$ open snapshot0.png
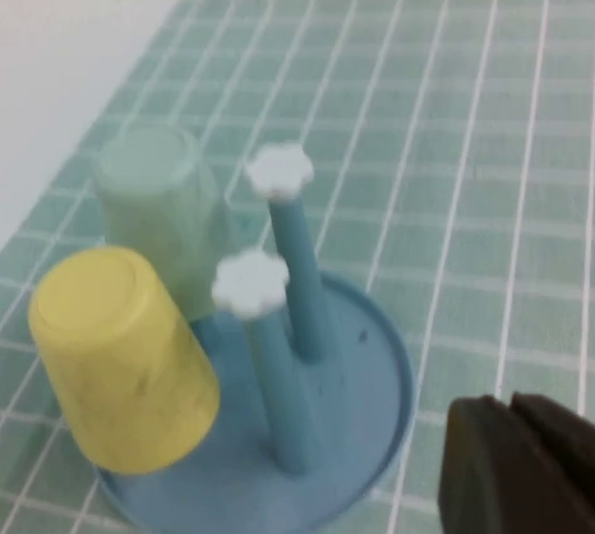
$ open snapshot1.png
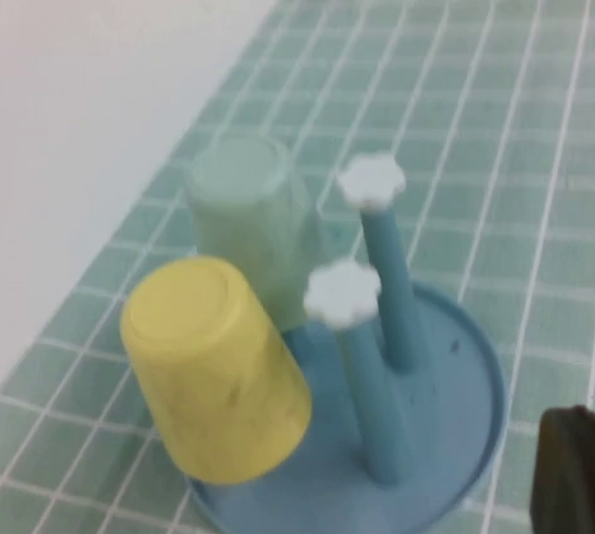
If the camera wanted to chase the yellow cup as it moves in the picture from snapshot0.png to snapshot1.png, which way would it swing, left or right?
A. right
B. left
A
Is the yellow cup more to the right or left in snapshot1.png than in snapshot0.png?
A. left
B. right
B
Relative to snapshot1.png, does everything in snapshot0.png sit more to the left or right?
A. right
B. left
B
